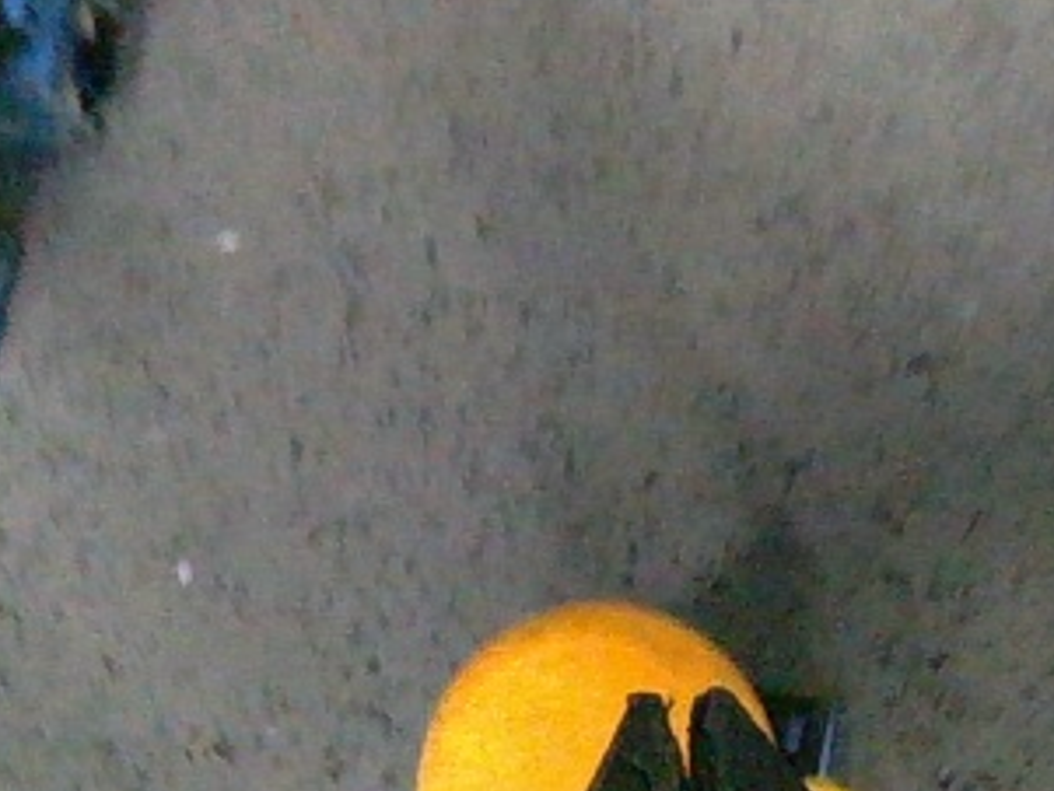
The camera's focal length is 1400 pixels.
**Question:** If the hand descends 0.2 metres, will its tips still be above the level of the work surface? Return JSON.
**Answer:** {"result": false}

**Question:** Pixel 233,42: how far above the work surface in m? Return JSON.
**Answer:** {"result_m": 0.000}

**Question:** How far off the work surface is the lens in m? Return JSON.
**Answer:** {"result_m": 0.208}

